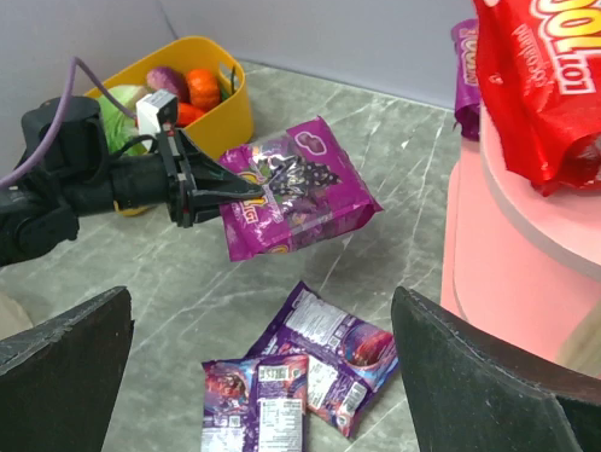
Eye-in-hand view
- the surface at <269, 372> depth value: 56.0 centimeters
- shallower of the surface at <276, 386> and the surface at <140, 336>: the surface at <276, 386>
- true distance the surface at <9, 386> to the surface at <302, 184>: 45.4 centimeters
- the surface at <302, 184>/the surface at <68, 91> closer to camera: the surface at <68, 91>
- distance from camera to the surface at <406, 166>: 73.7 centimeters
